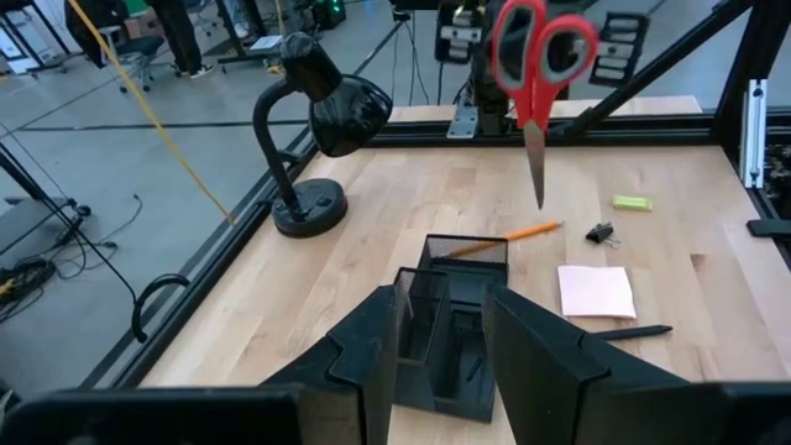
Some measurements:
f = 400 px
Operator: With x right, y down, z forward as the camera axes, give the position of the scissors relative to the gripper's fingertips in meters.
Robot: 0.091, -0.123, 0.186
